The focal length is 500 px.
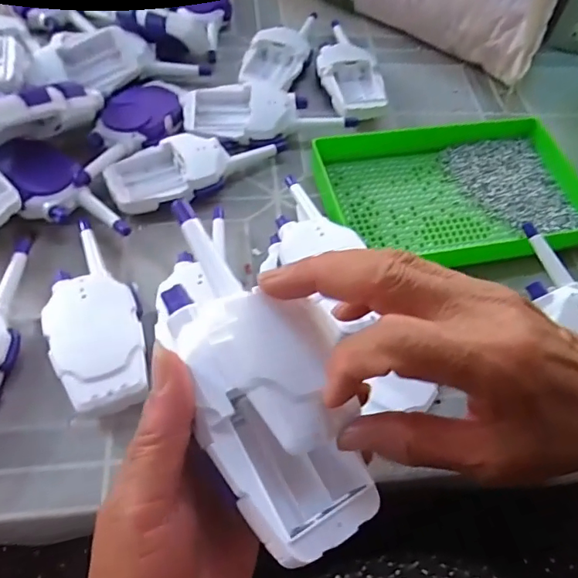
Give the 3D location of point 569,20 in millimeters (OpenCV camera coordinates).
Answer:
(319, -305, 572)

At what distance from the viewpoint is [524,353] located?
0.169m

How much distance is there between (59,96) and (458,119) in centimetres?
37.9

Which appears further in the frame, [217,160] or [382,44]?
[382,44]

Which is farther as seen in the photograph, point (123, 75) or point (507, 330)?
point (123, 75)

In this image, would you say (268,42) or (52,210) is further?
(268,42)

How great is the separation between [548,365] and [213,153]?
1.132 ft

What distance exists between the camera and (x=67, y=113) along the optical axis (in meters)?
0.415

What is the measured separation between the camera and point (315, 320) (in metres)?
0.221

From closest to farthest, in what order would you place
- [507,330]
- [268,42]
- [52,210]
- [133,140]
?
[507,330]
[52,210]
[133,140]
[268,42]

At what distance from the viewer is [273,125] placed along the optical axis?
470 millimetres

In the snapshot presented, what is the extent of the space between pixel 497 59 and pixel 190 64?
0.323 meters

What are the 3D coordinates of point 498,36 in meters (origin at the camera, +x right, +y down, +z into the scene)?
(0.214, -0.257, 0.513)

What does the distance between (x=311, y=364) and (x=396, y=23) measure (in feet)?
1.627

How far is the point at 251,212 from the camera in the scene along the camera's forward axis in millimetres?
455

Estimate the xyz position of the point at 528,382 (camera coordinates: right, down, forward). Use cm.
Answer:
(8.1, 3.1, 17.0)

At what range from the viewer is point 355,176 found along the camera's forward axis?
18.66 inches

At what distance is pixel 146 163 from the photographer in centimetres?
44.8

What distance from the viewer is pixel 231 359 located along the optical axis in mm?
193

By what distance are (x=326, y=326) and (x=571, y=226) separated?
341 millimetres

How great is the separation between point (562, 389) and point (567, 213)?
0.342 metres

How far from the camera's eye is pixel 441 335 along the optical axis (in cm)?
17.2

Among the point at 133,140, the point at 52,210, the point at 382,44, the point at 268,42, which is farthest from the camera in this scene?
the point at 382,44
